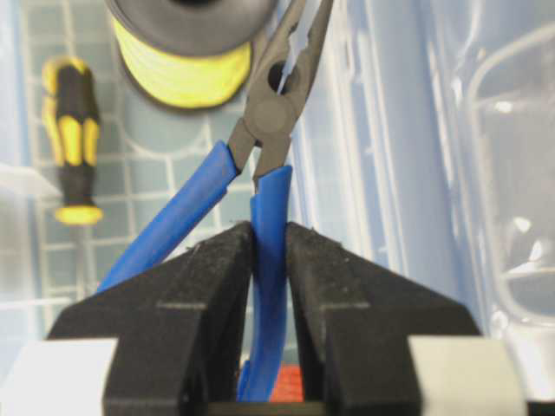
camera-to-nipper at (270,251) distance (centimeters)	14.1
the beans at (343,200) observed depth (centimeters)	no beans visible
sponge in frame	N
